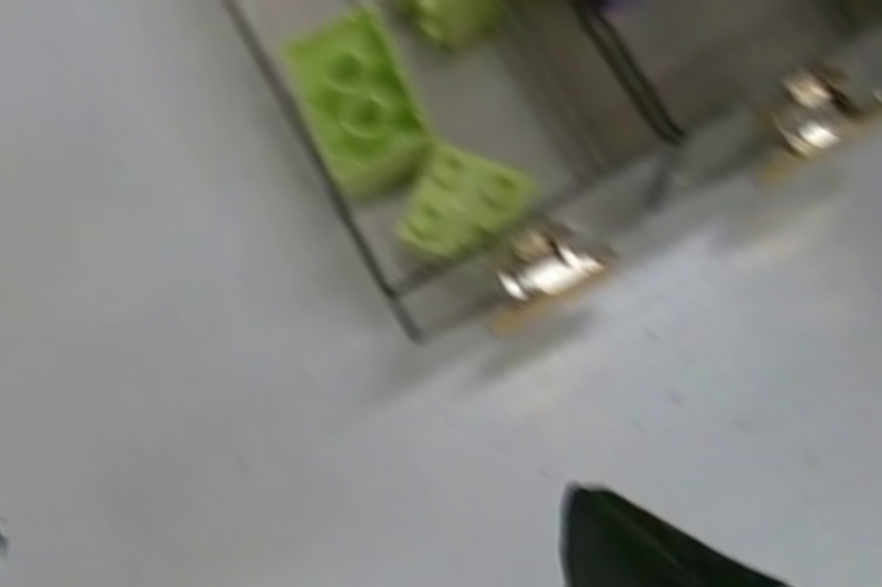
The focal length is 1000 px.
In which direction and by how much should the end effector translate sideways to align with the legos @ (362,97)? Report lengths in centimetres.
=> 2.1 right
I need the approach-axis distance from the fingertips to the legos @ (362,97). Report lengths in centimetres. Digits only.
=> 17.5
